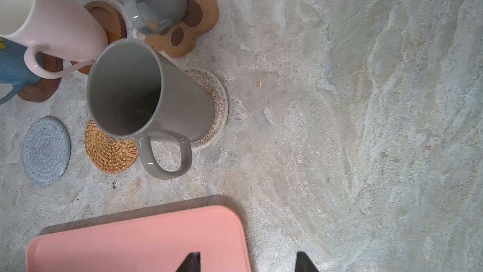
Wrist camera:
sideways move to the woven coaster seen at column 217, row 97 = 29 millimetres left
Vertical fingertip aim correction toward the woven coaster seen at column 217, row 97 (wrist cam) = Up
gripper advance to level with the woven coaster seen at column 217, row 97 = 215 millimetres
